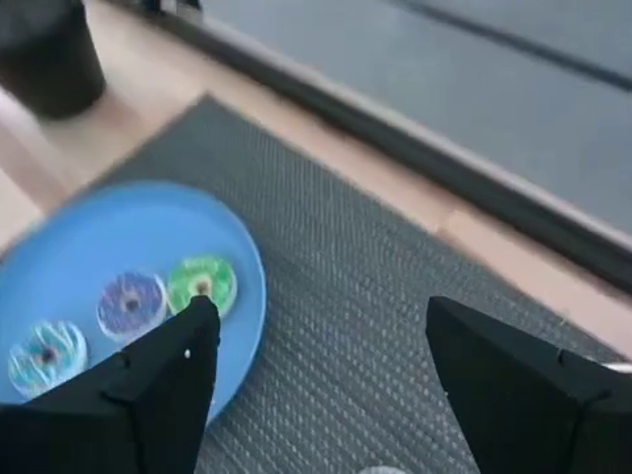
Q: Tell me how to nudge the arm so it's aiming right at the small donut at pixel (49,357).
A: 0.167 m left and 0.114 m down
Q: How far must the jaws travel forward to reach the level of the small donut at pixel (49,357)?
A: 0.141 m
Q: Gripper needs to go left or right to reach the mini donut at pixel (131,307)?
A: left
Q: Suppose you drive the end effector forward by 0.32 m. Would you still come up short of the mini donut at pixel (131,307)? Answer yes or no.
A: no
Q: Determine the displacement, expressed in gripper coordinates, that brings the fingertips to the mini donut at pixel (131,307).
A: 0.116 m left, 0.088 m down and 0.162 m forward
